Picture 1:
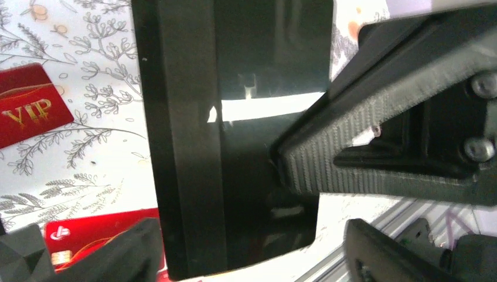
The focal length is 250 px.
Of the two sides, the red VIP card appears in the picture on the left.
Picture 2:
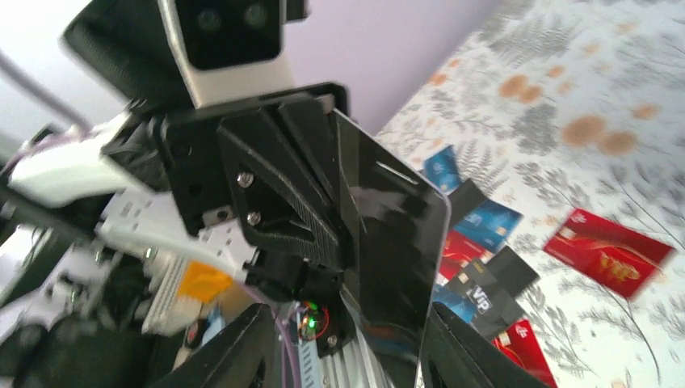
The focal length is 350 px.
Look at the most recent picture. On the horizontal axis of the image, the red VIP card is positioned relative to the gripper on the right.
